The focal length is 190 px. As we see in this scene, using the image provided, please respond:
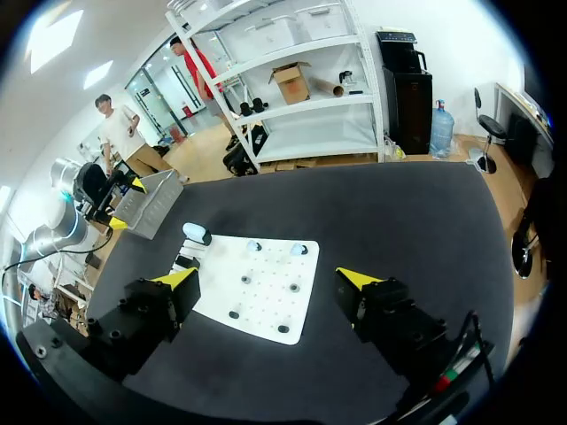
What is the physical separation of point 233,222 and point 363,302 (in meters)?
0.34

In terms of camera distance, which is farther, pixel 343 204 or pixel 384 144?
pixel 384 144

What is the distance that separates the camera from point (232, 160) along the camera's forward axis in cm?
181.9

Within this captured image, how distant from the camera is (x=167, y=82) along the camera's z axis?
2.89 m

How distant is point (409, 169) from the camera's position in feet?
0.98

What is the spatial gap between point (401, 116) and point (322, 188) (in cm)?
126.1

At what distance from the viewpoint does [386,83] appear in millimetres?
1056

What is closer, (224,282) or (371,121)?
(224,282)

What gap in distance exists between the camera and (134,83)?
2657 millimetres

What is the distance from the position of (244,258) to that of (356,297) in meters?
0.26

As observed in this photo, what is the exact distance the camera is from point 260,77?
1.43 meters

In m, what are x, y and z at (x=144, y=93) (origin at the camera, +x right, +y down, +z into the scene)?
(-2.875, -2.555, 2.898)

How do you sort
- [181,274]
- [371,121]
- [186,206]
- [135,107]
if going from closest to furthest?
[181,274]
[186,206]
[371,121]
[135,107]

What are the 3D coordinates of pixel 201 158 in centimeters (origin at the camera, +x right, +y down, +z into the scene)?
(-109.3, -73.6, 268.0)

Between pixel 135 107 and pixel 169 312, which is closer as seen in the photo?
pixel 169 312

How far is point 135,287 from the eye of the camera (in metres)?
0.06

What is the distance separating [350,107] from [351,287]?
6.043 feet

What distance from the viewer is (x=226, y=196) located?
45.8cm

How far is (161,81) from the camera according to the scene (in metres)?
2.87

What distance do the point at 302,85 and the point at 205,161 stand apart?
188.2cm

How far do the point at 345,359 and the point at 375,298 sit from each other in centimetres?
18.5

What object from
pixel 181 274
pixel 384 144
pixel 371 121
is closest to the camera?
pixel 181 274

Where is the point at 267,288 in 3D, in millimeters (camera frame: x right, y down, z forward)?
(-8, 121, 261)
